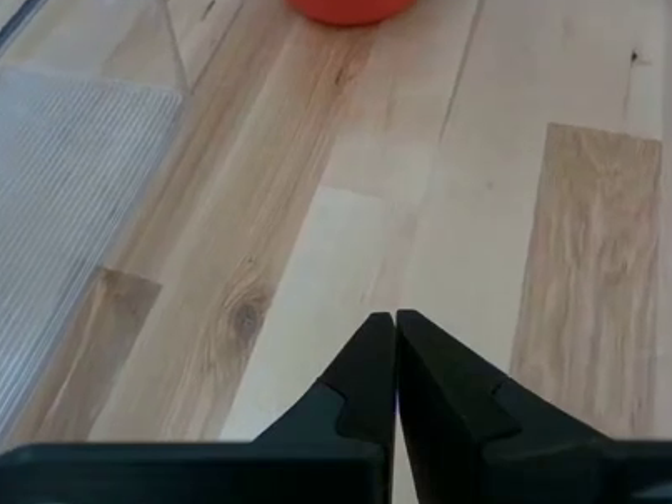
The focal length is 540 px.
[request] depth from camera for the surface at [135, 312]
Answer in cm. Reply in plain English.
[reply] In this image, the depth of the surface at [135, 312] is roughly 20.1 centimetres.
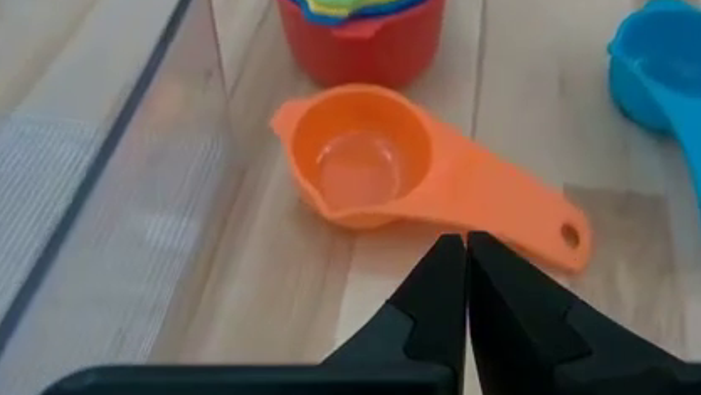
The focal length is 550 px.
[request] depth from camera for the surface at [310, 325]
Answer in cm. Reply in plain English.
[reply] In this image, the depth of the surface at [310, 325] is roughly 20.8 centimetres.
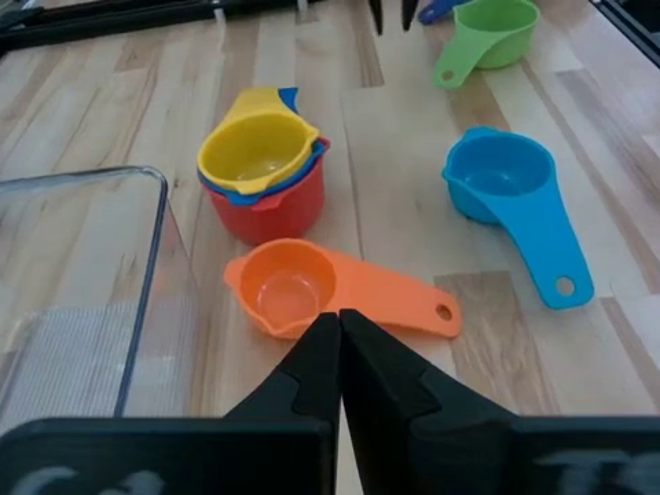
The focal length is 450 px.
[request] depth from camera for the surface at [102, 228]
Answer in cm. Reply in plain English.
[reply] In this image, the depth of the surface at [102, 228] is roughly 33.5 centimetres.
